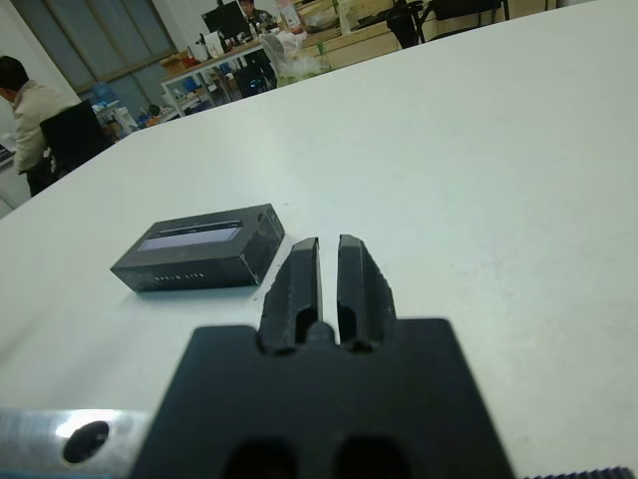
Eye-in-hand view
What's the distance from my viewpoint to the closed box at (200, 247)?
approximately 19.2 cm
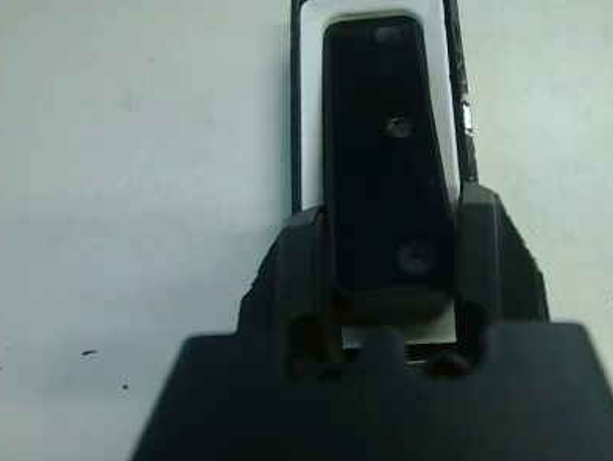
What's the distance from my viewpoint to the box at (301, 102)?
approximately 12.1 cm
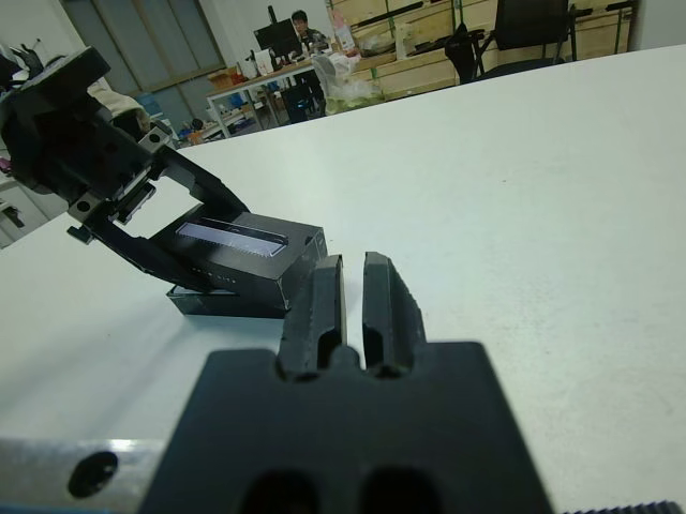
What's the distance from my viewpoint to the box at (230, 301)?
approximately 21.3 cm
